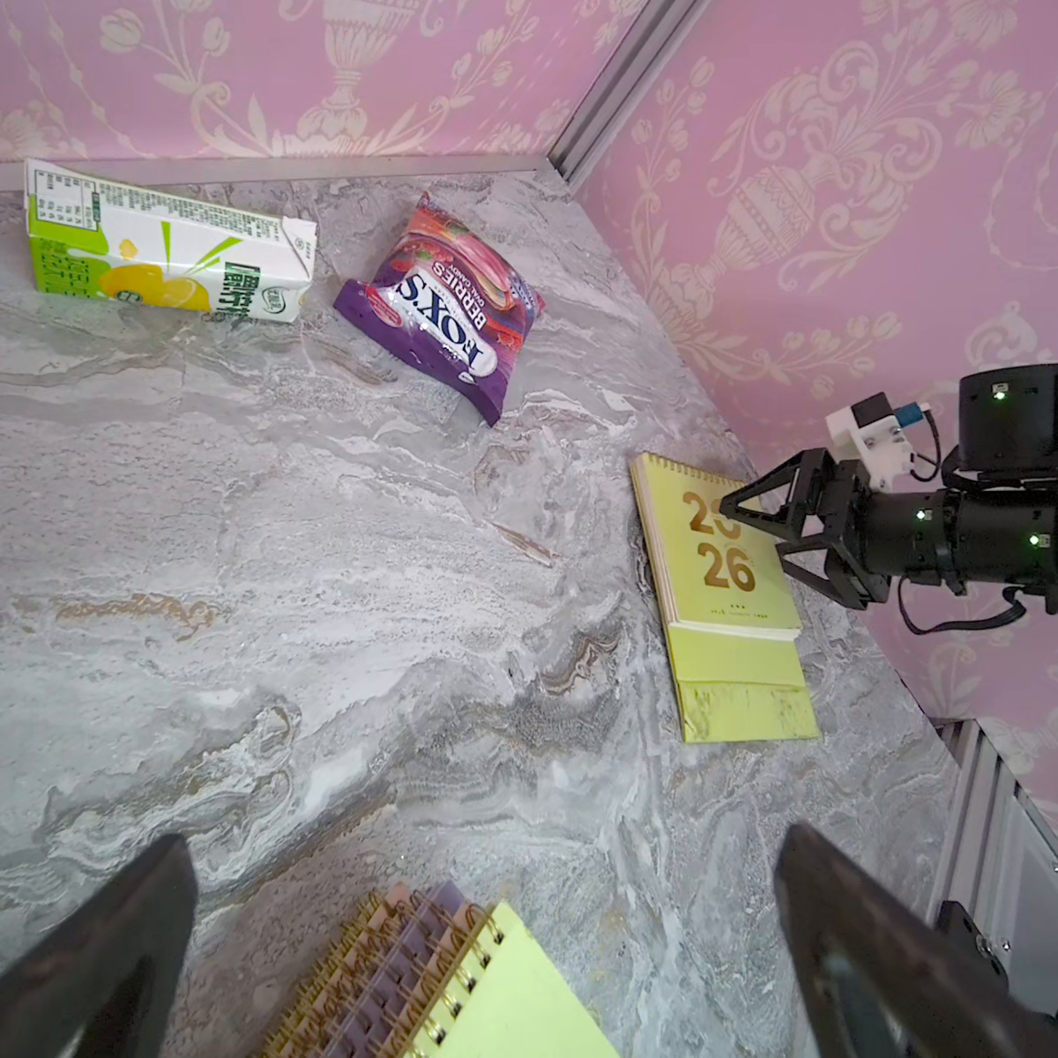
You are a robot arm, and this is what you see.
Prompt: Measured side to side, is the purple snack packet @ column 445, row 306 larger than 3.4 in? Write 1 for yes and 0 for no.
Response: 1

